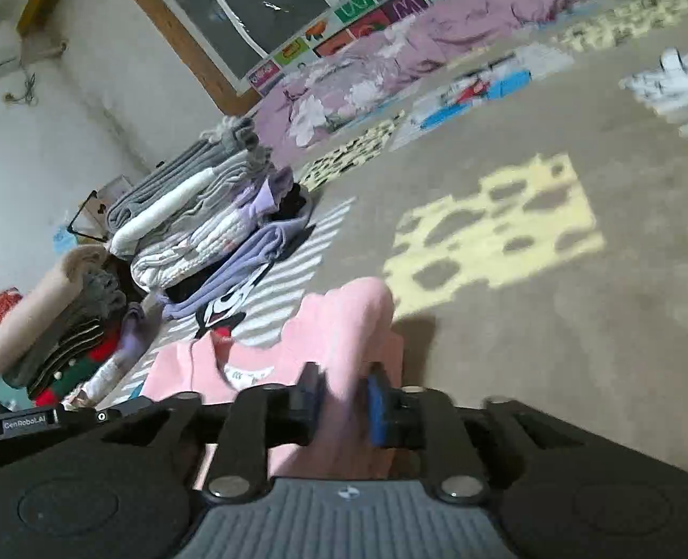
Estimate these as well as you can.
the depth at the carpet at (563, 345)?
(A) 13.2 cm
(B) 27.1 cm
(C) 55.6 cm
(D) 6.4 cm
A
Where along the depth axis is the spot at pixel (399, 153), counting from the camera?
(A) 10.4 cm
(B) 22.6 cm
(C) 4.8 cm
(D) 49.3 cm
D
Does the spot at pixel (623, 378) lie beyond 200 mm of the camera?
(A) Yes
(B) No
B
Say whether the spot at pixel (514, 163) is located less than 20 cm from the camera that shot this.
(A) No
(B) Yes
A
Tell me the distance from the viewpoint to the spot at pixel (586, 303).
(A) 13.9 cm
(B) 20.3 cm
A
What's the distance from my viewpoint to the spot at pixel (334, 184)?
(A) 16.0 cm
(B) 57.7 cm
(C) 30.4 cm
B
